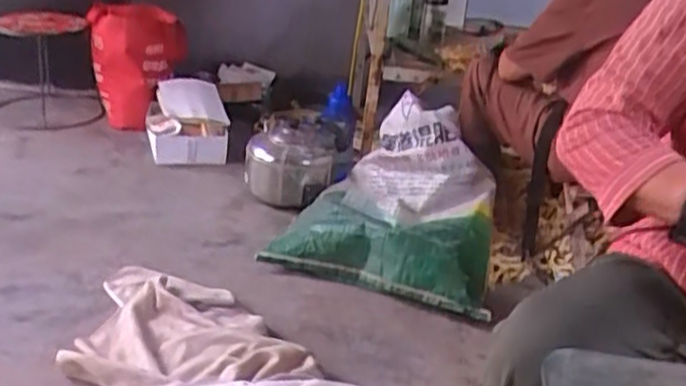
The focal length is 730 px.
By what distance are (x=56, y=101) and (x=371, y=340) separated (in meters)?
1.222

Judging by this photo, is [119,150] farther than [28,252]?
Yes

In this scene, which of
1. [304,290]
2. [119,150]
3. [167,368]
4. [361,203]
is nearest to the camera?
[167,368]

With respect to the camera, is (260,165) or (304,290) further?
(260,165)

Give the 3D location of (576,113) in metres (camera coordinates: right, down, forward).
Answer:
(0.283, -0.096, 0.886)

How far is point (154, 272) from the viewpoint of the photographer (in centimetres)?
146.2

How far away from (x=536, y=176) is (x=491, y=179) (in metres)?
0.178

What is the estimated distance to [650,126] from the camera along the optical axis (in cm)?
86.2

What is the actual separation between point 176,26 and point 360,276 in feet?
3.343

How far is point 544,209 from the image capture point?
1.747 meters

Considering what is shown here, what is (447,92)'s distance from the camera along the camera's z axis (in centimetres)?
180.0

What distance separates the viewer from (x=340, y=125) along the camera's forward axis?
1.803m

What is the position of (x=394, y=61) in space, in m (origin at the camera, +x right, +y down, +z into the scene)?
(0.122, -0.309, 1.716)

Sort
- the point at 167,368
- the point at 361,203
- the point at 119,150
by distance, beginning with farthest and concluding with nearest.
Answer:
1. the point at 119,150
2. the point at 361,203
3. the point at 167,368

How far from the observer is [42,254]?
5.056 feet

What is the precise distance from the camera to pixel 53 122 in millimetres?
2042

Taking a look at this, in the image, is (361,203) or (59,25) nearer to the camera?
(361,203)

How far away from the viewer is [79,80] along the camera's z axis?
2072mm

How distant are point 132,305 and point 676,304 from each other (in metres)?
0.938

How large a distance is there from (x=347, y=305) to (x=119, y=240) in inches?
20.12

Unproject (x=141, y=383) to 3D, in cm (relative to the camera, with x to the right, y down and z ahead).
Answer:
(-31.8, 30.0, 114.8)

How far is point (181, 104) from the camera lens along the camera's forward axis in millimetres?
1892

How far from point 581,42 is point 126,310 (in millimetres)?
1076
